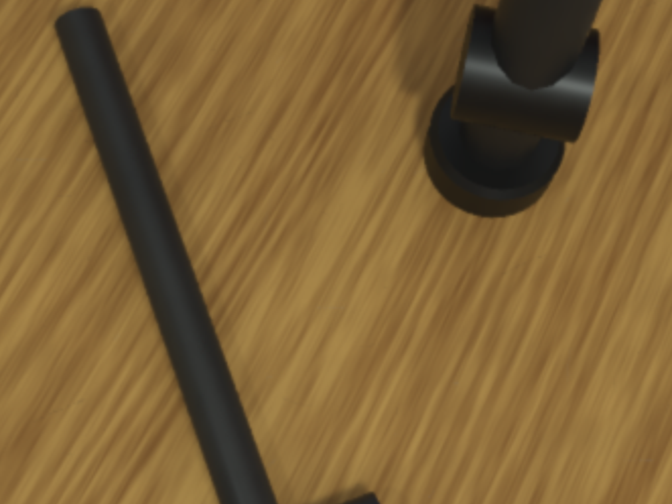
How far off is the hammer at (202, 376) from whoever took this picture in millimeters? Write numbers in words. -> six hundred fifty-nine millimetres
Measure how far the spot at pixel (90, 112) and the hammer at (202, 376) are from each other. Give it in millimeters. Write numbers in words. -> one hundred forty-seven millimetres
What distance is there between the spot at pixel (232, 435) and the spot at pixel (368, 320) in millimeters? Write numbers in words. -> ninety-four millimetres
